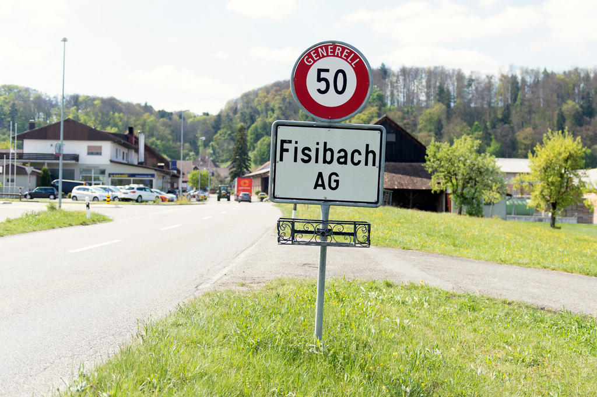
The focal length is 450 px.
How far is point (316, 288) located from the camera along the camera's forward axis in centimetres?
631

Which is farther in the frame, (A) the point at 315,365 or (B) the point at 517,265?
(B) the point at 517,265

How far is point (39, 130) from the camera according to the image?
63.2 metres

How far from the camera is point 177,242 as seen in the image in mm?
12477

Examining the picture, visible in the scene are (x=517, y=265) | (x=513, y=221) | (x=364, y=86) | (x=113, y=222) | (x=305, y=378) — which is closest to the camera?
(x=305, y=378)

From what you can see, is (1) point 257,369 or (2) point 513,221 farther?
(2) point 513,221

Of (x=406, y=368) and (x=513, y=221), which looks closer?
(x=406, y=368)

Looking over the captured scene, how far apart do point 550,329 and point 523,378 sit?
192 cm

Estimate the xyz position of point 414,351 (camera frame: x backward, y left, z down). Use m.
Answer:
(-3.85, -0.98, 1.29)

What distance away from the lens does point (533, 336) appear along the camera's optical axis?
489 cm

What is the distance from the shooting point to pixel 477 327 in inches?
197

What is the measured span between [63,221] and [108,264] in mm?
11043

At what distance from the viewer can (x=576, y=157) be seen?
39.1 metres

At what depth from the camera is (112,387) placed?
2783mm

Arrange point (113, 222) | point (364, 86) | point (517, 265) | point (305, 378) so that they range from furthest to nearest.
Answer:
point (113, 222) → point (517, 265) → point (364, 86) → point (305, 378)

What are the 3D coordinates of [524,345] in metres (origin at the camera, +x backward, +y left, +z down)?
(-4.50, -2.24, 1.45)

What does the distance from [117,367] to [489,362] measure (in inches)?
119

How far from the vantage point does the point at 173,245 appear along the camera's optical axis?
38.7ft

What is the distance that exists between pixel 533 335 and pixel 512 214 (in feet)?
174

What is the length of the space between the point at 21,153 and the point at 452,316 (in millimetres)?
72890

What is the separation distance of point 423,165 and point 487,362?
4734cm

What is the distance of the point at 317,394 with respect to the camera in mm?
3002

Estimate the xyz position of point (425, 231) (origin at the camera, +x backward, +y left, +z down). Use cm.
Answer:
(-1752, -490, 128)
